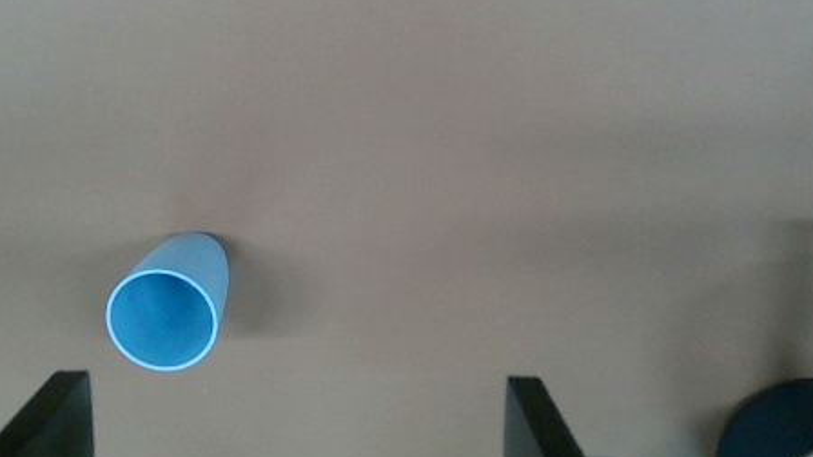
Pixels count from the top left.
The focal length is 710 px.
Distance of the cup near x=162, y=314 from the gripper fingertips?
about 16.4 in
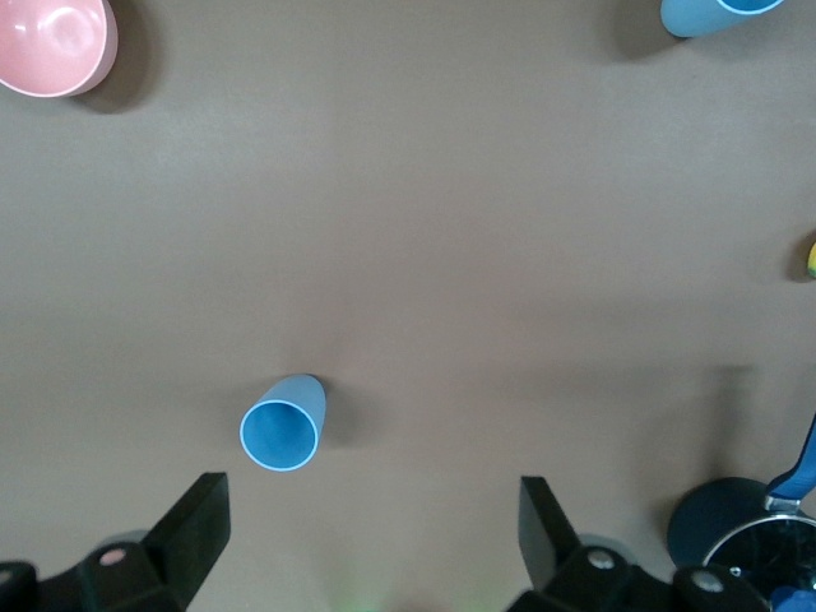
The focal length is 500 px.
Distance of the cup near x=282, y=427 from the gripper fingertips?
about 16.6 in
